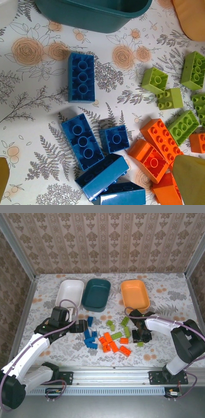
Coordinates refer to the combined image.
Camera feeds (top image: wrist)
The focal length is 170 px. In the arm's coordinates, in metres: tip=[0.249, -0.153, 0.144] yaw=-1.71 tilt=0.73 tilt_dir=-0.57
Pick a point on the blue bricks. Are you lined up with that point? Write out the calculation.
Blue bricks: pixel (81, 77)
Spot straight below the gripper: (54, 149)
Offset right in the image ≈ 0.030 m
Offset up in the image ≈ 0.094 m
Image right, in the arm's axes = (cos(yaw), sin(yaw)) = (cos(-1.71), sin(-1.71)) = (-0.139, -0.990)
Image up, in the arm's axes = (-sin(yaw), cos(yaw)) = (0.990, -0.139)
Move = offset right × image right + offset up × image up = 0.030 × (-0.139, -0.990) + 0.094 × (0.990, -0.139) = (0.089, -0.043) m
New position = tip + move = (0.249, -0.153) + (0.089, -0.043) = (0.338, -0.196) m
Length of the move = √(0.089² + (-0.043)²) = 0.099 m
Lined up (within 0.02 m)? 0.099 ≥ 0.02, so no
